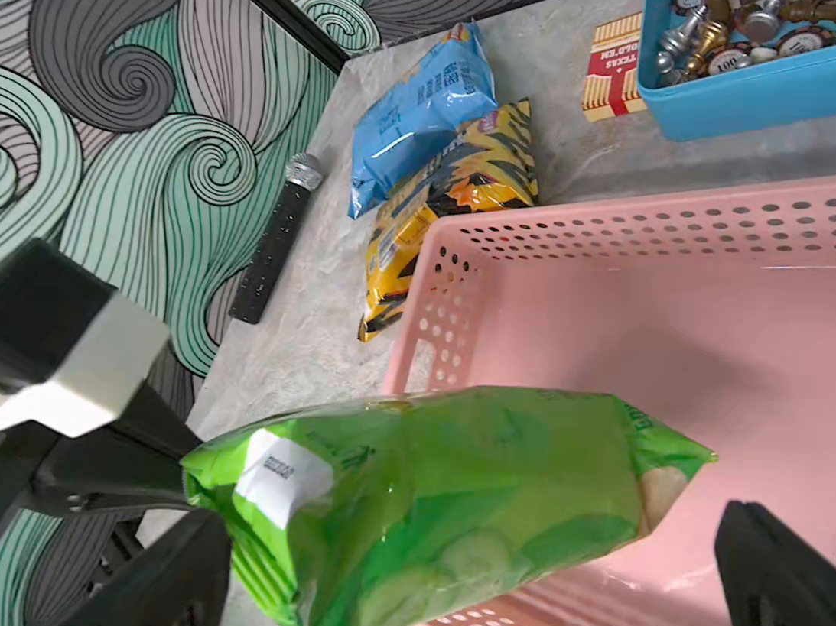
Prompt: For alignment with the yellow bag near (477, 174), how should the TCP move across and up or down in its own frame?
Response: Right 0.9 centimeters / down 5.6 centimeters.

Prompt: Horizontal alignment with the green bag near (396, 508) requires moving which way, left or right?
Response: Left.

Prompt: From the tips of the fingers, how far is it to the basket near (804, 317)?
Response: 29.3 centimeters.

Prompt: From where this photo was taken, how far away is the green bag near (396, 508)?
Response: 15.7 centimeters.

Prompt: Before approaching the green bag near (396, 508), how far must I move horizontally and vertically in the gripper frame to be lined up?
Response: Left 2.1 centimeters / down 5.0 centimeters.

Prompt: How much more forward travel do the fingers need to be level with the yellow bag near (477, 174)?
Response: 33.8 centimeters.

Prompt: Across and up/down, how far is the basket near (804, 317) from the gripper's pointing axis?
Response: Right 20.1 centimeters / down 8.8 centimeters.

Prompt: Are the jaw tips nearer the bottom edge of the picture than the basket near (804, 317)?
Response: Yes.

